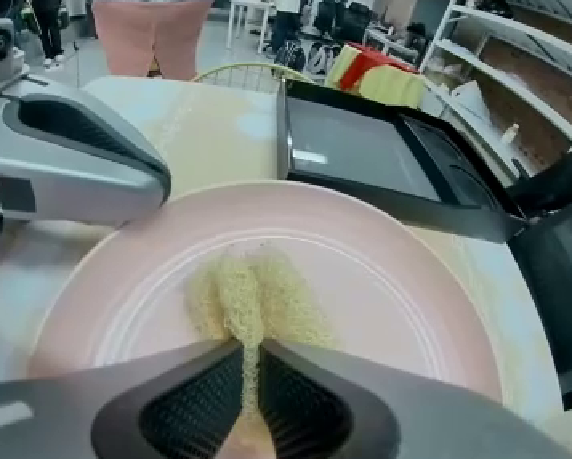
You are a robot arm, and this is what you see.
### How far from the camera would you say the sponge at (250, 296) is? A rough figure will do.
Roughly 11 centimetres from the viewpoint.

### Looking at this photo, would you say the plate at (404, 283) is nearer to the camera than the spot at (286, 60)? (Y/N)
Y

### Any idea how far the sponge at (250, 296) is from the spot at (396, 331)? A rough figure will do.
It comes to 10 centimetres.

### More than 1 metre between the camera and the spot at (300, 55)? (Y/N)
Y

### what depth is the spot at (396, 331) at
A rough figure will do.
Estimated at 15 centimetres.

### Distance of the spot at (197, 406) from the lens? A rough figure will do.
Close to 7 centimetres.

